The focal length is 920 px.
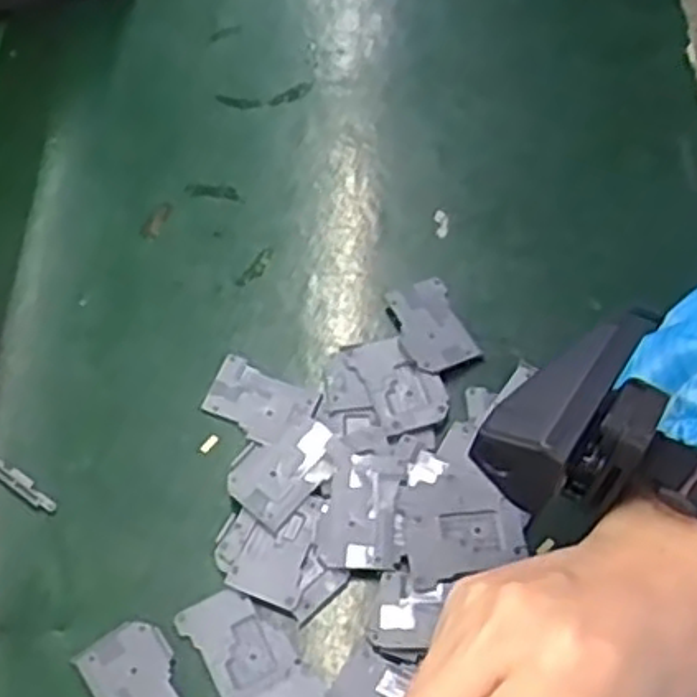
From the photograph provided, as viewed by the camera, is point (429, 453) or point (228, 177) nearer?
point (429, 453)

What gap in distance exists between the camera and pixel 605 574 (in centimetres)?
26.0

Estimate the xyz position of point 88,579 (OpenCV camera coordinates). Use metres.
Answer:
(-0.105, 0.093, 0.368)

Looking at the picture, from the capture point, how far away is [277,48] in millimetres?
494

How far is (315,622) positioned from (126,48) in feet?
1.053

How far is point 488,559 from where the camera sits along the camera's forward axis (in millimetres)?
362

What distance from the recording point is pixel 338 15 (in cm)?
49.8

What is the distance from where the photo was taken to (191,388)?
415 mm

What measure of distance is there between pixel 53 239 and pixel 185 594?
187 mm

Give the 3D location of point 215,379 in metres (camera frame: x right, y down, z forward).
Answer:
(-0.060, 0.014, 0.411)

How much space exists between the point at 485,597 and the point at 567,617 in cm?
2.5

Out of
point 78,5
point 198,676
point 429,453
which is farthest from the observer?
point 78,5

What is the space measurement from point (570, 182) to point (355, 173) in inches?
4.17

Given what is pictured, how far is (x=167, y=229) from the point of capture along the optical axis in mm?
452

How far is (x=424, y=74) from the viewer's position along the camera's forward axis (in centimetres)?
48.2

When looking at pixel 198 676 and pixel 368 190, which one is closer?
pixel 198 676

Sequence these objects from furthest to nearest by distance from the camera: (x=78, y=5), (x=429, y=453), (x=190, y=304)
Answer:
(x=78, y=5), (x=190, y=304), (x=429, y=453)

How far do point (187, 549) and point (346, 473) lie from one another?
72mm

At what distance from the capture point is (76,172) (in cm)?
46.3

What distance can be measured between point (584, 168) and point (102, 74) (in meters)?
0.253

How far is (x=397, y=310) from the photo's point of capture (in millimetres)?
421

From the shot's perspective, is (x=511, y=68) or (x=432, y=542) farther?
(x=511, y=68)

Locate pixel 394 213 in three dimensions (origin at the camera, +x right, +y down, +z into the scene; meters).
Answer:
(0.022, -0.065, 0.449)
